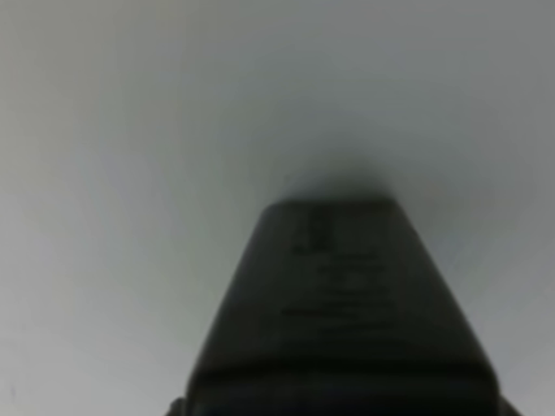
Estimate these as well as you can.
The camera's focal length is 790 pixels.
**Question:** Depth check: which is nearer the camera, the spot at (x=168, y=163) or the bottle at (x=342, y=321)?
**Answer:** the bottle at (x=342, y=321)

**Question:** How far off is the spot at (x=209, y=258) from whoever took this picture in millimetres?
**Answer:** 173 mm

**Question:** How far is it from the bottle at (x=342, y=321) over to the spot at (x=168, y=163) in millimetres?
**Answer:** 88 mm

